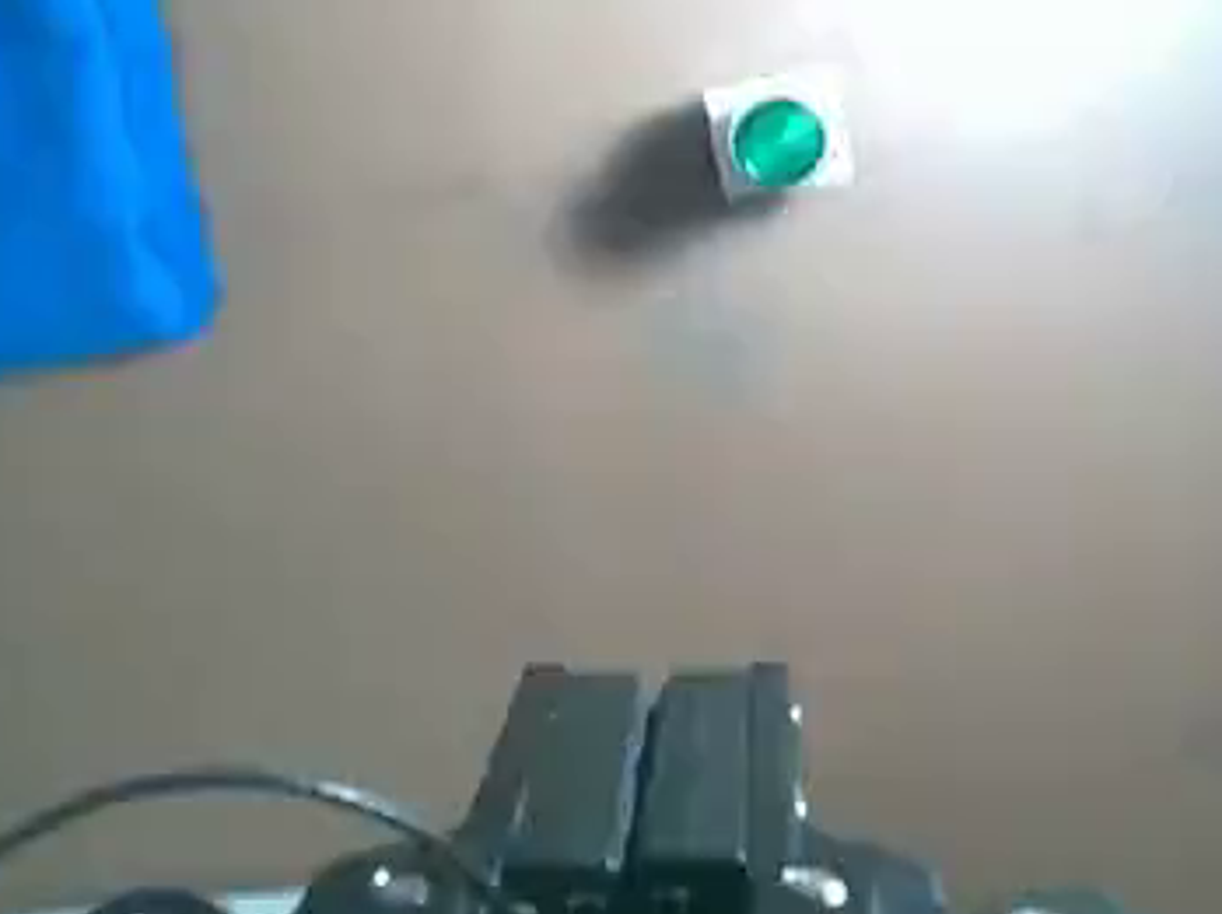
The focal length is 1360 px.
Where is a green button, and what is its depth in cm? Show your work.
Location: (782, 138)
Opposite edges: (733, 143), (824, 143)
Apparent size = 824 - 733 = 91 px
Real size ~ 2.3 cm
Depth = focal length * real size / apparent size = 1360 * 2.3 / 91 = 34.4 cm
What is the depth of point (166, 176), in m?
0.407
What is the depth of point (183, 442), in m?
0.440
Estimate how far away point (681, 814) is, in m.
0.115
